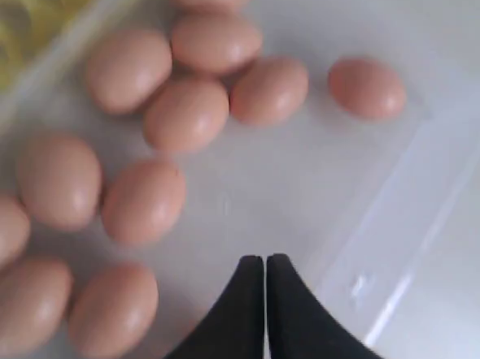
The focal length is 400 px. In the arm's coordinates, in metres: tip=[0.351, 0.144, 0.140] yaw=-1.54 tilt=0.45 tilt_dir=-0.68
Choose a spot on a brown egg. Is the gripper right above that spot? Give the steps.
Brown egg: pixel (35, 288)
Spot straight below the gripper: (187, 217)
Offset right in the image ≈ -0.082 m
Offset up in the image ≈ -0.029 m
Image right, in the arm's axes = (cos(yaw), sin(yaw)) = (cos(-1.54), sin(-1.54)) = (0.031, -1.000)
Image up, in the arm's axes = (-sin(yaw), cos(yaw)) = (1.000, 0.031)
Move = offset right * image right + offset up * image up = -0.082 * (0.031, -1.000) + (-0.029) * (1.000, 0.031) = (-0.032, 0.081) m
Target = tip + move = (0.351, 0.144) + (-0.032, 0.081) = (0.319, 0.225) m
Length of the move = sqrt((-0.032)^2 + 0.081^2) = 0.087 m
Lined up (within 0.02 m)? 0.087 >= 0.02, so no
